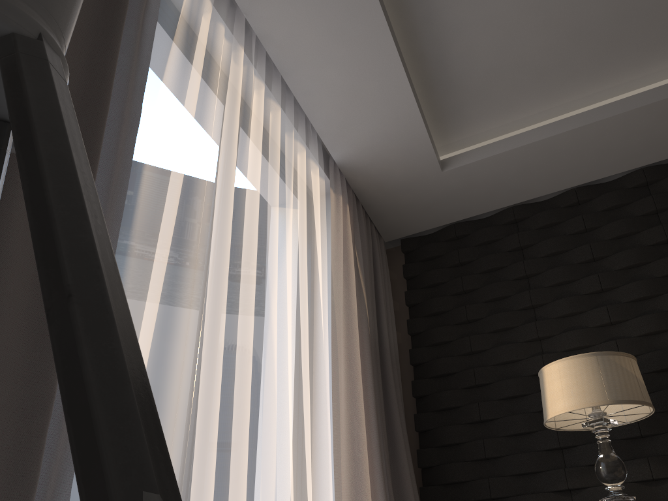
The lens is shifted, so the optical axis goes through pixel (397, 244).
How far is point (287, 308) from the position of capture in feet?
7.41

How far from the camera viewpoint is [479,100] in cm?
312

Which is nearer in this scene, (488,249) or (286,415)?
(286,415)

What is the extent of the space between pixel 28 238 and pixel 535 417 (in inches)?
105

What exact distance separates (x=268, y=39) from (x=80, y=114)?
1.40 meters

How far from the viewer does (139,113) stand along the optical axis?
151 cm

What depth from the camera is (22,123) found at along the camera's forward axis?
0.28 meters

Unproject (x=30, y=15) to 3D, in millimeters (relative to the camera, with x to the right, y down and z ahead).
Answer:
(-213, -133, 334)

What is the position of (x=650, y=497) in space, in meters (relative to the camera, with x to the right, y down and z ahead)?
(1.20, 1.19, 2.71)

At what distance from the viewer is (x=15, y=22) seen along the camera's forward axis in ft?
1.06

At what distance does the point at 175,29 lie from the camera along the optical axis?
1.86m

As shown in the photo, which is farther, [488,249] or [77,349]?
[488,249]

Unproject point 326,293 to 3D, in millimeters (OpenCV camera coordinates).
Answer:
(-345, 237, 2803)

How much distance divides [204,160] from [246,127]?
40cm

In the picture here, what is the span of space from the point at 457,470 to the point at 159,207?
7.40 ft

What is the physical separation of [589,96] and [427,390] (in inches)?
75.2

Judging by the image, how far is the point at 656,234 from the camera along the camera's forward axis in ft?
10.5

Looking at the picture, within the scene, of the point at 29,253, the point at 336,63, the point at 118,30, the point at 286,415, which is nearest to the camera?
the point at 29,253

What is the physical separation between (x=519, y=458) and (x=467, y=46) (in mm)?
2113

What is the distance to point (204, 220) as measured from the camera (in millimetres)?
1825

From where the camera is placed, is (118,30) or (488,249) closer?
(118,30)

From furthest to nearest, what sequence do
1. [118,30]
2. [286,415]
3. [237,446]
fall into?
1. [286,415]
2. [237,446]
3. [118,30]

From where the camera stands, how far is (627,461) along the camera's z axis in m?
2.80
